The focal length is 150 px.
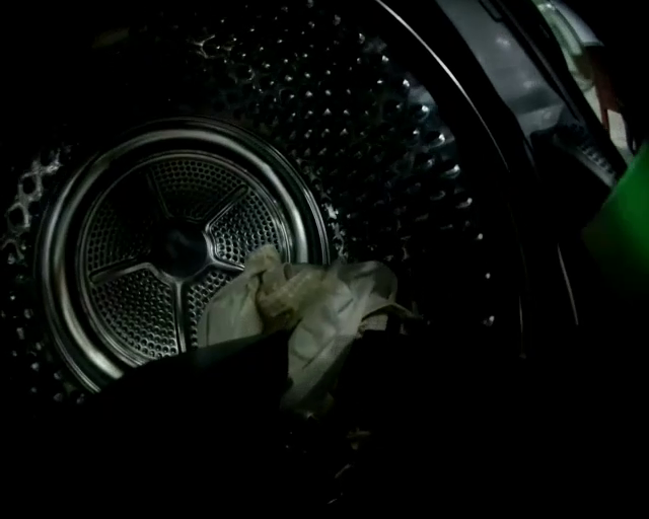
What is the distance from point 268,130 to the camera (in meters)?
0.277

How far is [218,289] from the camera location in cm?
23.1

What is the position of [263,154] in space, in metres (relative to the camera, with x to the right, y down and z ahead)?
(-0.139, -0.232, 0.290)

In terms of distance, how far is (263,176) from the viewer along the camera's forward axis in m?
0.303

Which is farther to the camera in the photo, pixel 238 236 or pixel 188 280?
pixel 238 236

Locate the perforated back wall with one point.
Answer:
[172, 253]

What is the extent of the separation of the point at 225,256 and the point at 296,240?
0.487ft

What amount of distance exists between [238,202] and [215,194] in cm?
4.9

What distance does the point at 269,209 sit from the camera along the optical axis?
32.1cm

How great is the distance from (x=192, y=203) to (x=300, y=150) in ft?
0.841

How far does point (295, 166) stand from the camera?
0.328 metres

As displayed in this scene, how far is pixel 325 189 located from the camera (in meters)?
0.358

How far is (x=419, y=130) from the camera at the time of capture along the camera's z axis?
16.8 cm

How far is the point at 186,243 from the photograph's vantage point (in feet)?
0.672

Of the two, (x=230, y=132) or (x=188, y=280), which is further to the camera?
(x=230, y=132)

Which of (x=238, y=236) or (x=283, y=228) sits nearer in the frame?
(x=238, y=236)

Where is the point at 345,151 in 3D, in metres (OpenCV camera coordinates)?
(0.040, -0.213, 0.269)

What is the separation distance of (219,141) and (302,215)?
24.8 cm
